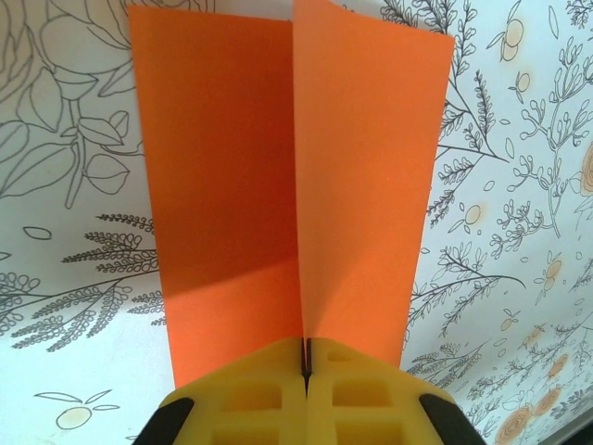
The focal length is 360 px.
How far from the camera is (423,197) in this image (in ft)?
0.45

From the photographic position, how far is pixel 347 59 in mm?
99

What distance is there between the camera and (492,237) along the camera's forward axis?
6.58 inches

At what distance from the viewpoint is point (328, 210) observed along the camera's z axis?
0.367 feet

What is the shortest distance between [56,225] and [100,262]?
0.01 m

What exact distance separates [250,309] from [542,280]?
0.18m

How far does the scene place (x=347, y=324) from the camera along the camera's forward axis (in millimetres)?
133

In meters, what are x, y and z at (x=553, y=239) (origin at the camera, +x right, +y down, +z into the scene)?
(0.138, 0.009, 0.194)

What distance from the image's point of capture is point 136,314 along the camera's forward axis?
0.333 ft

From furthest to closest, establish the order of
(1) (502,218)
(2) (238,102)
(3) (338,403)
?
(1) (502,218) > (2) (238,102) > (3) (338,403)

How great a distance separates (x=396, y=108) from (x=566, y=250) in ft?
0.53

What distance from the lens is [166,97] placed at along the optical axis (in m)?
0.09

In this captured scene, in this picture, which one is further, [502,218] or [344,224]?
[502,218]

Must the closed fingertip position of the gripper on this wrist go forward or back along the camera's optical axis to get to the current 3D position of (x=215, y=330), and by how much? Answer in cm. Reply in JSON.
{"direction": "forward", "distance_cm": 2.0}

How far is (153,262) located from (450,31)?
0.381 ft

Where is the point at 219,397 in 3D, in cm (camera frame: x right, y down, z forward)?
(-1.4, 3.1, 6.4)

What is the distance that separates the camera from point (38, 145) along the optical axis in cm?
7.7

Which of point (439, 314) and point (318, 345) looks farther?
point (439, 314)

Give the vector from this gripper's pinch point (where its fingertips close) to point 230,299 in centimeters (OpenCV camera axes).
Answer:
(-2.3, -1.1, 1.8)

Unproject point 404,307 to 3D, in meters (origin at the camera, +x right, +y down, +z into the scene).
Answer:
(0.045, 0.036, 0.154)

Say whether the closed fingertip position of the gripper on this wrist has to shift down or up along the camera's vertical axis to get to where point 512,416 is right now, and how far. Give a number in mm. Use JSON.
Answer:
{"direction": "down", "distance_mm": 107}

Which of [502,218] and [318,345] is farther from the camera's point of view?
[502,218]

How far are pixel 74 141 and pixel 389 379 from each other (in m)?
0.08

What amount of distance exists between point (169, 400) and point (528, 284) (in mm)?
202

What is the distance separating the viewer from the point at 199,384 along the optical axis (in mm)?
69

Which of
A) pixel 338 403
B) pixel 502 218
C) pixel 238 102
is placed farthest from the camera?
pixel 502 218

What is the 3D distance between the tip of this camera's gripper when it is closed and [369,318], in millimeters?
54
